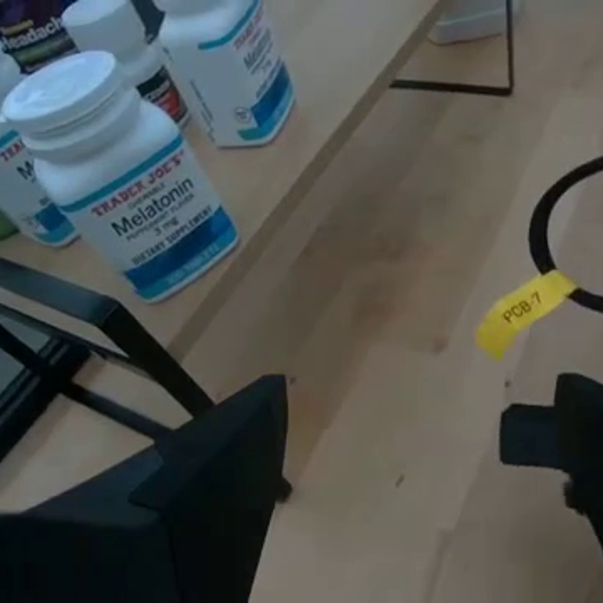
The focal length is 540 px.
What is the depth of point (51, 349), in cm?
39.5
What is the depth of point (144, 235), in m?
0.188
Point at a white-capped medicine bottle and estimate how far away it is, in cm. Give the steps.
Pixel: (121, 175)
Opposite edges: (65, 214), (177, 125)
Size in the image = √((177 − 65)² + (214 − 125)²) = 143 px
Physical size ≈ 4.6 cm
Depth = focal length × physical size / size in the image = 540 × 4.6 / 143 = 17.4 cm
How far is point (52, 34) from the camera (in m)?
0.274
